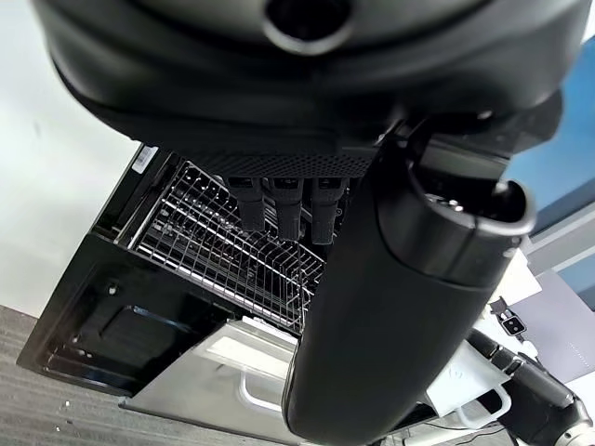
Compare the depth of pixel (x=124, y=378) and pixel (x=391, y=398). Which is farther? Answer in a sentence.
Between pixel (x=124, y=378) and pixel (x=391, y=398), the one lying at greater depth is pixel (x=124, y=378).

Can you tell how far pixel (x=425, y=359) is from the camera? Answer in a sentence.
The distance from the camera to pixel (x=425, y=359) is 7.6 cm.

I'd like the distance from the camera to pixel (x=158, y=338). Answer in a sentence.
Pixel (x=158, y=338) has a depth from the camera of 31.5 cm.

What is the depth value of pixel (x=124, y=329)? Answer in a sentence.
From the viewpoint of this photo, pixel (x=124, y=329) is 30.1 cm away.

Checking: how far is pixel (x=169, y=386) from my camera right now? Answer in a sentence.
Judging by eye, pixel (x=169, y=386) is 36.5 cm from the camera.

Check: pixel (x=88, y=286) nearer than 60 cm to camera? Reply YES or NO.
YES

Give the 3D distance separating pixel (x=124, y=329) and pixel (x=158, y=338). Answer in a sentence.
The direct distance between pixel (x=124, y=329) and pixel (x=158, y=338) works out to 3.6 cm.

